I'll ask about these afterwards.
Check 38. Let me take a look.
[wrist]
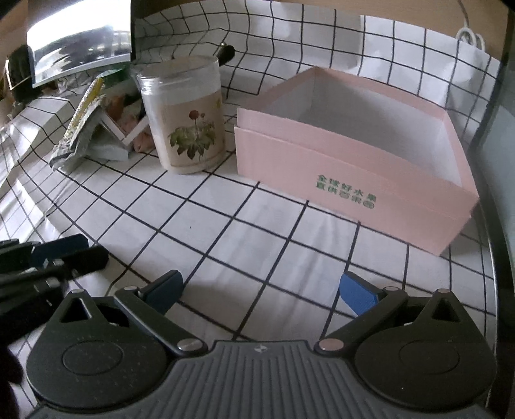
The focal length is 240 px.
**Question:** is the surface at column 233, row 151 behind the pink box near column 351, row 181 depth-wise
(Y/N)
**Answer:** Y

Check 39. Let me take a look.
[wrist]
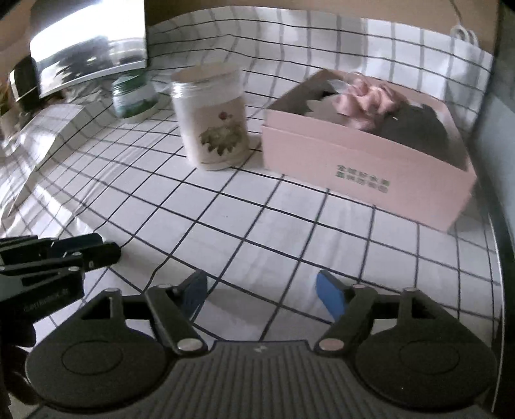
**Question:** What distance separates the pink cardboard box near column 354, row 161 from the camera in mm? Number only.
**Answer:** 188

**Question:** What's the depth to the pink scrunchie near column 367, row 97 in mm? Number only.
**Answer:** 181

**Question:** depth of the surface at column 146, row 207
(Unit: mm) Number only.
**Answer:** 220

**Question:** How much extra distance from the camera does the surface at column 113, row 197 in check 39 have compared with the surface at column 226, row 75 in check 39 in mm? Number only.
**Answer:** 47

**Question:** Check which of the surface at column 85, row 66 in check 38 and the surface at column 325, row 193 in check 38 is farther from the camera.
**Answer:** surface at column 85, row 66 in check 38

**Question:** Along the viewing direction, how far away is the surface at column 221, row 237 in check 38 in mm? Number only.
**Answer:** 181

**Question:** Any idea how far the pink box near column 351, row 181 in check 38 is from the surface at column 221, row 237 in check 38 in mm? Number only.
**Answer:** 106

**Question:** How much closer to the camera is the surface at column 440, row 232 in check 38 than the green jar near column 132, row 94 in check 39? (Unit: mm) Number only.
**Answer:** 165

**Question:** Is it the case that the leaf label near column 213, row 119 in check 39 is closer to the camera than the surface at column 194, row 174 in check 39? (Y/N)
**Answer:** Y

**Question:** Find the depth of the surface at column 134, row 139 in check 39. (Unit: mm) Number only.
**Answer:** 316

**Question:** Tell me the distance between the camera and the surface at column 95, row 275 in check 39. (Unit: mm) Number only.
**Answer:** 170

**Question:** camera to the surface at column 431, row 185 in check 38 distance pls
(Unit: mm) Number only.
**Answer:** 132

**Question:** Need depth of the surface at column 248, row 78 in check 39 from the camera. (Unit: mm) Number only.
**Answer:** 356

